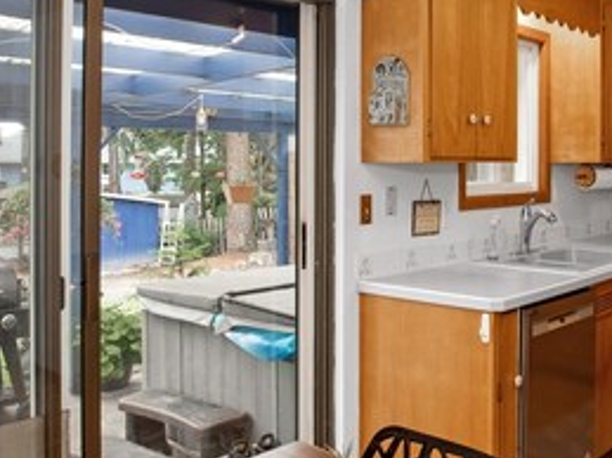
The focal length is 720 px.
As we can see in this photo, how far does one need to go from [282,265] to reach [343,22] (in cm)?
100

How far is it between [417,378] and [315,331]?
1.46 ft

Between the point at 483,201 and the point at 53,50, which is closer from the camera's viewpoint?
the point at 53,50

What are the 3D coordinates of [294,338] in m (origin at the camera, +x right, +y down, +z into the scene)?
(-0.04, 0.43, 2.94)

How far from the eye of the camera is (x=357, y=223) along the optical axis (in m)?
2.94

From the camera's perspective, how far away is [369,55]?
2.85 metres

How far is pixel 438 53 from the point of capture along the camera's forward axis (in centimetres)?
269

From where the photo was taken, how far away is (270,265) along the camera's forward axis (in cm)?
284

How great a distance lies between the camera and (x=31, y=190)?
212 centimetres

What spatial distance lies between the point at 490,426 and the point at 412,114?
3.83 ft

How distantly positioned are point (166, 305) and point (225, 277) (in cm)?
26

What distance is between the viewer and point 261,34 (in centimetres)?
274

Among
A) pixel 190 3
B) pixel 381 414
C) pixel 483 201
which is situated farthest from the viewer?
pixel 483 201

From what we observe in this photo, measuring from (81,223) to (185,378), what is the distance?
2.48 ft

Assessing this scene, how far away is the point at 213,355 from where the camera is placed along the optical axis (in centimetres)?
273

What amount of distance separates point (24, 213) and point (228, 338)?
0.94 m

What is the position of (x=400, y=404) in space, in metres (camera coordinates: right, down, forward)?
(0.38, 0.68, 2.88)

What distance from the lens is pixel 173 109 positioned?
8.08ft

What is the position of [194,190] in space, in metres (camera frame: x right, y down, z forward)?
(-0.38, -0.14, 2.57)

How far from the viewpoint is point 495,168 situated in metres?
3.75

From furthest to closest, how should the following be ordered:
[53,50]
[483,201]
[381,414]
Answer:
[483,201], [381,414], [53,50]

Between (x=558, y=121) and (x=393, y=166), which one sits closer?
(x=393, y=166)

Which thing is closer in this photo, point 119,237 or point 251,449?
point 119,237
